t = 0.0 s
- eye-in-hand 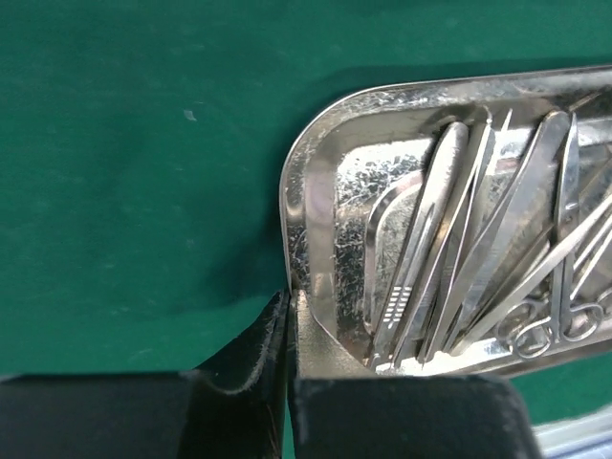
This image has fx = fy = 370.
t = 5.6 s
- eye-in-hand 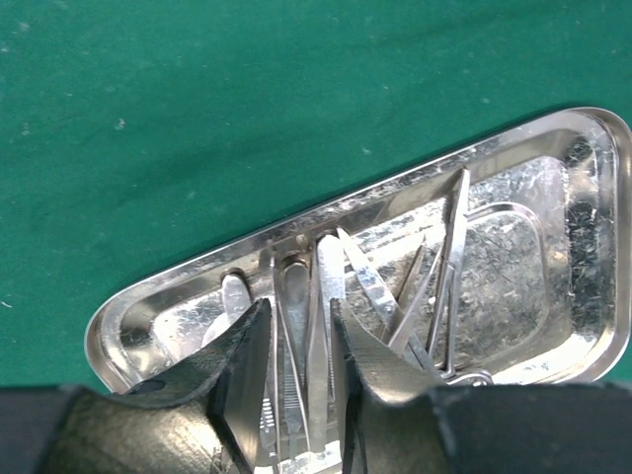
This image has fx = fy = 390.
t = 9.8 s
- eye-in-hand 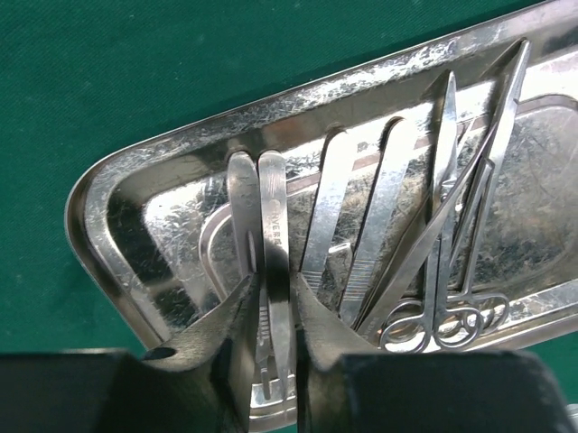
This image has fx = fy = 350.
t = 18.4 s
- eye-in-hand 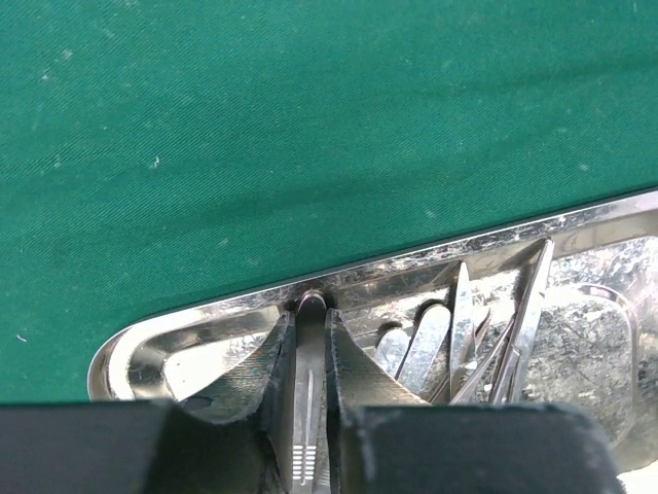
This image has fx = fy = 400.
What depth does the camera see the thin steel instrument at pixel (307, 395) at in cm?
I'd estimate 15 centimetres.
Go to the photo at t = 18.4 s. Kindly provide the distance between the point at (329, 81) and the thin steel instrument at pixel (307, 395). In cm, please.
Roughly 11 centimetres.
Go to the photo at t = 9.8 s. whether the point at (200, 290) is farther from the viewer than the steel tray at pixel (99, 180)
yes
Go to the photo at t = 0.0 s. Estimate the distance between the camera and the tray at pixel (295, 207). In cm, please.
13 centimetres or so.
